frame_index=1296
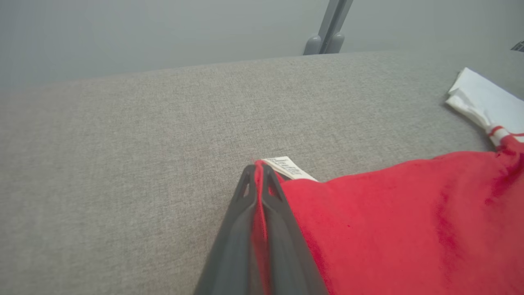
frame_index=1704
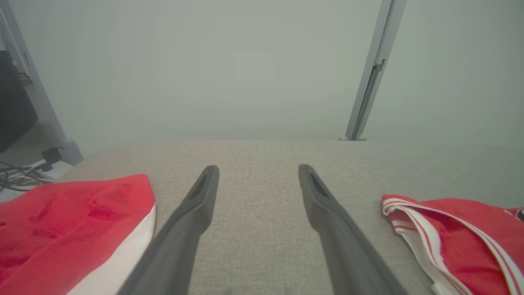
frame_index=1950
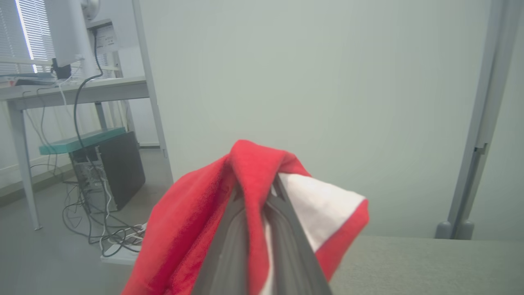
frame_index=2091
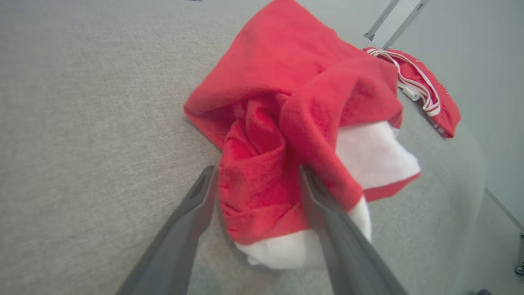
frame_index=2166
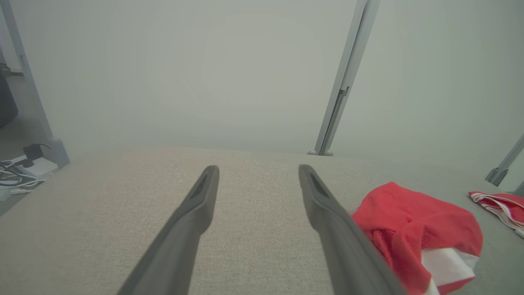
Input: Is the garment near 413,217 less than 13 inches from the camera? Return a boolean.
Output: true
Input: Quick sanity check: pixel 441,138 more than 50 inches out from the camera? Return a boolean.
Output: false
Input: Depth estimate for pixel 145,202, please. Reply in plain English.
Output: I'd say 11.6 inches.
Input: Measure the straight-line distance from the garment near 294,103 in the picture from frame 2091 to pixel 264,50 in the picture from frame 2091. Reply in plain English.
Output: It comes to 1.6 inches.
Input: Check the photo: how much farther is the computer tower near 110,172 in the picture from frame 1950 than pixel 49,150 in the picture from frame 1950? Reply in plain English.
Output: Something like 12.1 inches.
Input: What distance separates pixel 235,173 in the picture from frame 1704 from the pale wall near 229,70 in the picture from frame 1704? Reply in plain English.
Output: About 15.6 inches apart.
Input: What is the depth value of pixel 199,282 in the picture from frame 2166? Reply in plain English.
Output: Looks like 8.3 inches.
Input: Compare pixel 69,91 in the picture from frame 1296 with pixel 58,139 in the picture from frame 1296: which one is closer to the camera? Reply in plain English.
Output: Closer: pixel 58,139 in the picture from frame 1296
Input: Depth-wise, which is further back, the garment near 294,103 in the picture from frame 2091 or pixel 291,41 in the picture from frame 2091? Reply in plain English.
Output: That would be pixel 291,41 in the picture from frame 2091.
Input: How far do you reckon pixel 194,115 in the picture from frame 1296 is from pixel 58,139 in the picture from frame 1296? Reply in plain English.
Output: Somewhere around 3.5 inches.
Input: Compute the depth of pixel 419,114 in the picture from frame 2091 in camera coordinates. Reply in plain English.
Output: 12.3 inches or so.
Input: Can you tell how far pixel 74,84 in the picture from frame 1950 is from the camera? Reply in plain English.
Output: Depth: 27.8 inches.
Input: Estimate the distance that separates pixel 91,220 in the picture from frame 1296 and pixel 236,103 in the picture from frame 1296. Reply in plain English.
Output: I get 4.8 inches.
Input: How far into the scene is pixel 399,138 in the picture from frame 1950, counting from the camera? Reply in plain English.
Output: Roughly 22.9 inches from the viewpoint.
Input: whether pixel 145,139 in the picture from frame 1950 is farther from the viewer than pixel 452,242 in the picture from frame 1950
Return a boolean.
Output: true
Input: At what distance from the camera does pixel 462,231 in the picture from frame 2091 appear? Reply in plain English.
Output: Roughly 8.5 inches from the viewpoint.
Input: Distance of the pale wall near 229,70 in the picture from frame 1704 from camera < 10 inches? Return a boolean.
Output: false
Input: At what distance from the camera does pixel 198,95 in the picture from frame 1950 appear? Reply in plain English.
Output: Estimated at 25.1 inches.
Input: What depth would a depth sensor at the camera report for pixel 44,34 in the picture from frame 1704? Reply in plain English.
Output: Somewhere near 18.8 inches.
